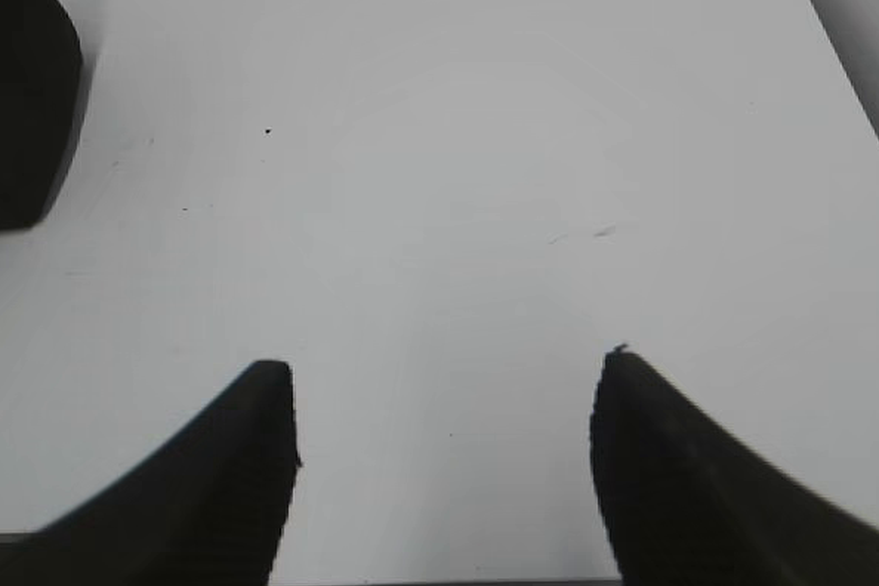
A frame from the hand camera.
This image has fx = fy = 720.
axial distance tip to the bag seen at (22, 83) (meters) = 0.32
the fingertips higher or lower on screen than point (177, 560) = higher
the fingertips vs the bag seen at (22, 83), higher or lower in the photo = lower
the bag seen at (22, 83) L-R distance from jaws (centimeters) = left by 23
